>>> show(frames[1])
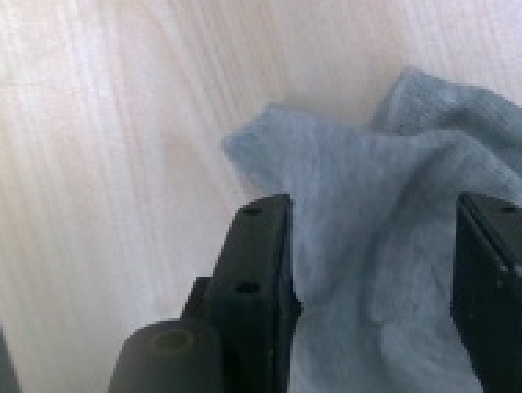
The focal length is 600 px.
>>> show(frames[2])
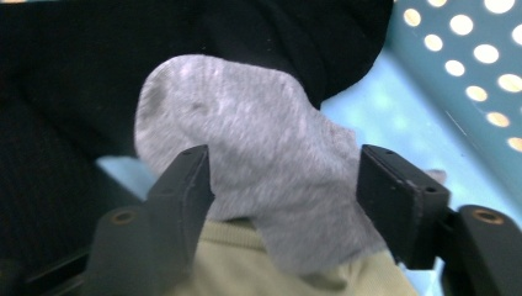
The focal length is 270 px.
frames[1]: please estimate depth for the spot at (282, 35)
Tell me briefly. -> Its depth is about 16 centimetres.
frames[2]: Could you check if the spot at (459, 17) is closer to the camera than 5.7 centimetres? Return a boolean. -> false
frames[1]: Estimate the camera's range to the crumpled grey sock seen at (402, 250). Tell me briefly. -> 13 centimetres from the camera.
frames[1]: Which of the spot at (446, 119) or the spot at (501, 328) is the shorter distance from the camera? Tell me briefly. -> The spot at (501, 328) is the nearer one.
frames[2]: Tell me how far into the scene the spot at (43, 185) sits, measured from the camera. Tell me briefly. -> Approximately 12 centimetres.
